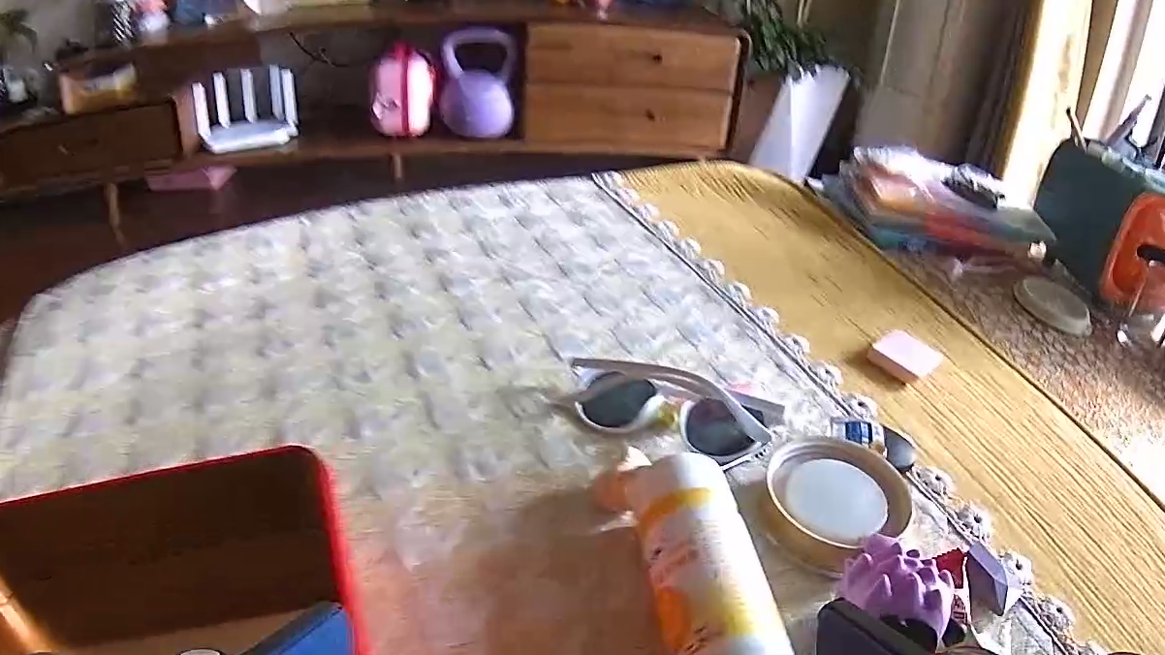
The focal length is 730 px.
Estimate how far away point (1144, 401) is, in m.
0.474
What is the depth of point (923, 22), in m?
1.422
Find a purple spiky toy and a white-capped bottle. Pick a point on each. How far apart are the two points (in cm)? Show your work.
Purple spiky toy: at (887, 578), depth ~ 27.0 cm
White-capped bottle: at (720, 622), depth ~ 25.0 cm
Offset across the image ~ 7.3 cm
Depth offset = 27.0 - 25.0 = 2.0 cm
Distance = sqrt(offset across the image**2 + depth offset**2) = sqrt(7.3**2 + 2.0**2) = 7.6 cm
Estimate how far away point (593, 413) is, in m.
0.390
